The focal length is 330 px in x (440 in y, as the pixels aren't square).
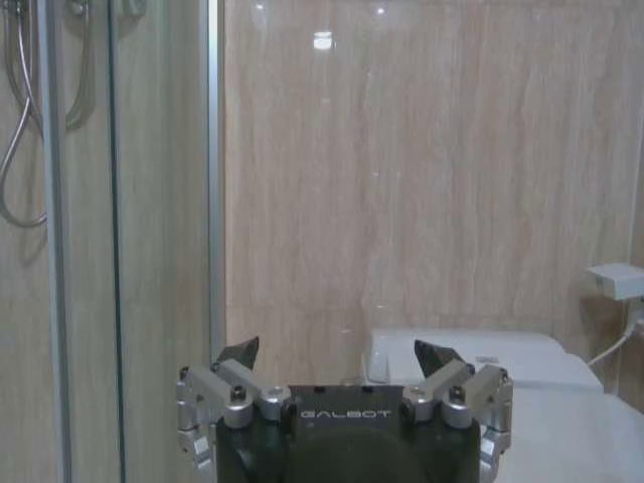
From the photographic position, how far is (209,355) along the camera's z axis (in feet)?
2.655

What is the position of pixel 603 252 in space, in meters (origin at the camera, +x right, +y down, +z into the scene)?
(0.705, 0.012, 0.834)

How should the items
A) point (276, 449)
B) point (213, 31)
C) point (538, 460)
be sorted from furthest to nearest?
point (213, 31), point (538, 460), point (276, 449)

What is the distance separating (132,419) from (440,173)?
75.7 centimetres

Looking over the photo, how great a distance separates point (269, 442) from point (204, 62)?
82.1 centimetres

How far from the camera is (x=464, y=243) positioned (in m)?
0.840

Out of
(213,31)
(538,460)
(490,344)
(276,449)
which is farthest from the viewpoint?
(213,31)

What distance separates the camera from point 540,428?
1.590ft

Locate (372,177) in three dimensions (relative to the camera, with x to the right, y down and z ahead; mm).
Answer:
(114, -129, 827)

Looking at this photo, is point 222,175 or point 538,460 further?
point 222,175

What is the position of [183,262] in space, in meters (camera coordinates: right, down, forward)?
(-0.320, 0.027, 0.727)

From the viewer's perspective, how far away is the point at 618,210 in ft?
2.705

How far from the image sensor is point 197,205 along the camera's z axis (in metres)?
0.799

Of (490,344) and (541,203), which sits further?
(541,203)

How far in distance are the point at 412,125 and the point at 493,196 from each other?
9.76 inches

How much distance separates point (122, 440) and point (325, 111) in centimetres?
65.3

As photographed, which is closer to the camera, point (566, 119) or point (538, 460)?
point (538, 460)

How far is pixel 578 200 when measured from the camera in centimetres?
82.5

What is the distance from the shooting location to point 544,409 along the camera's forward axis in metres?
0.517

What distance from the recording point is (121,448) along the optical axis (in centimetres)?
50.3

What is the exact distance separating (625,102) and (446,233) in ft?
1.613

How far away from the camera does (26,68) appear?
776 mm

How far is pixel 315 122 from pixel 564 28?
0.627 meters
